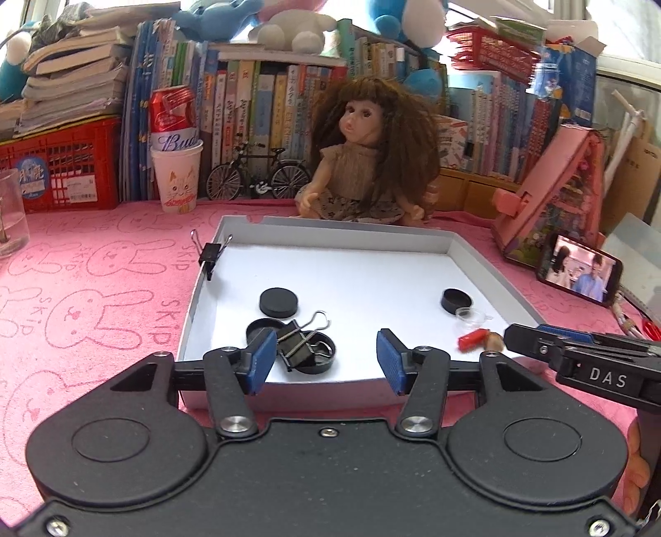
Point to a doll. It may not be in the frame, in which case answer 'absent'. (363, 157)
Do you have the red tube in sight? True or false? true
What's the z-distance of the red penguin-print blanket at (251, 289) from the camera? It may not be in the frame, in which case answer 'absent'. absent
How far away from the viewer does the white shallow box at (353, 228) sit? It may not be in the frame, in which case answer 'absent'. 366 mm
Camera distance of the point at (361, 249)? 376 mm
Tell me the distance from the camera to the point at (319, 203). 420 mm
